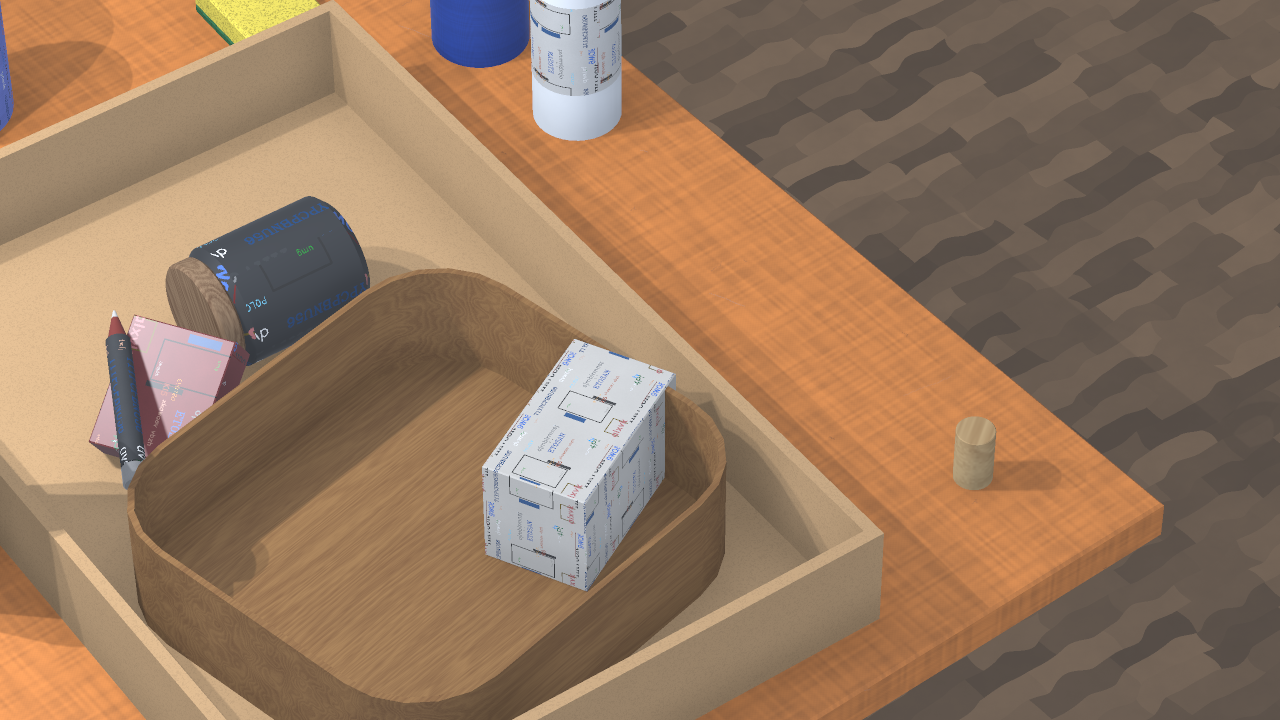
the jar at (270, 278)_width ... 8 centimeters
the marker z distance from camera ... 274 centimeters
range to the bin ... 275 centimeters
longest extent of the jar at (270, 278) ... 12 centimeters
